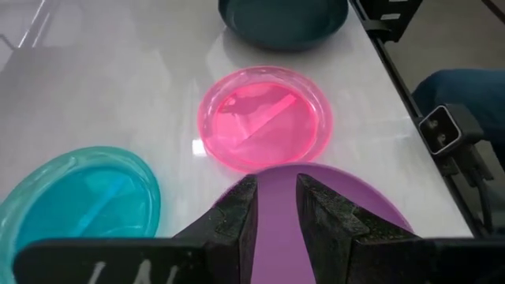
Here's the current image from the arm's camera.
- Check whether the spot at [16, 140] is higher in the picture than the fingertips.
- Yes.
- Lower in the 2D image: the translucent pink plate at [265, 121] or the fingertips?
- The fingertips.
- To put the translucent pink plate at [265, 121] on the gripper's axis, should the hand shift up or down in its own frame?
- Down.
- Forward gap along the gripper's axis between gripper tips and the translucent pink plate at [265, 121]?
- 20.6 centimetres forward.
